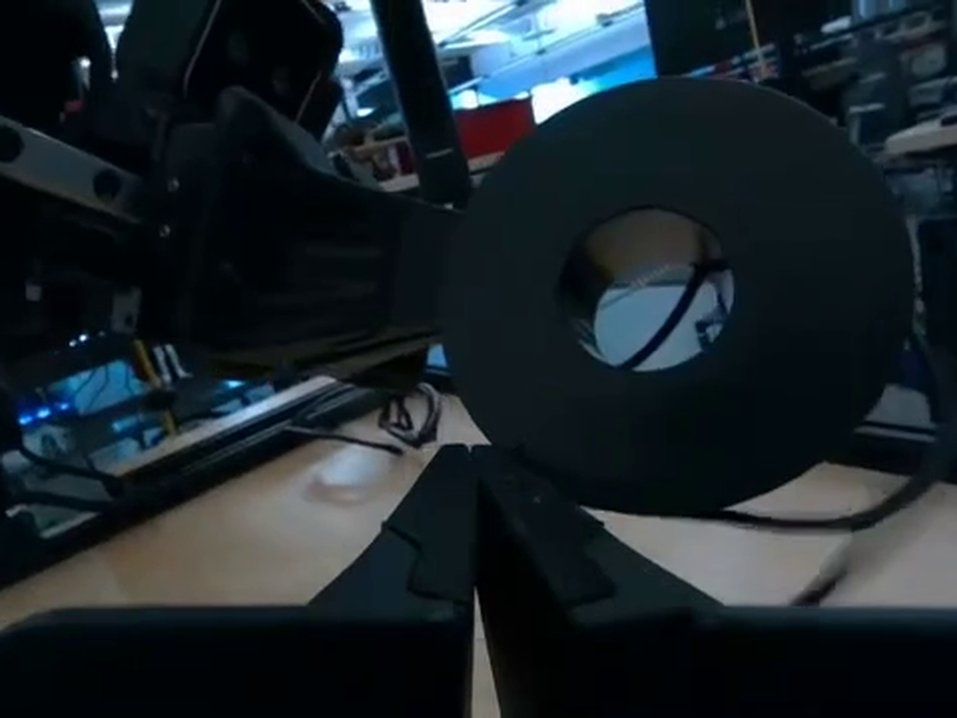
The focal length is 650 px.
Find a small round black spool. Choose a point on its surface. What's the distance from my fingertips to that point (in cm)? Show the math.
Where the fingertips would meet: pixel (471, 471), depth: about 10.9 cm
Small round black spool: pixel (668, 441), depth: about 9.6 cm
Forward = object depth - fingertip depth = 9.6 - 10.9 = -1.3 cm
Right of the fingertips: about 2.8 cm
Down from the fingertips: about -0.7 cm
Total distance = sqrt(forward^2 + right^2 + down^2) = sqrt((-1.3)^2 + 2.8^2 + (-0.7)^2) = 3.2 cm
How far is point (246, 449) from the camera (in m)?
0.547
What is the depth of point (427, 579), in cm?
6.2
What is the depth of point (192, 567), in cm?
39.8
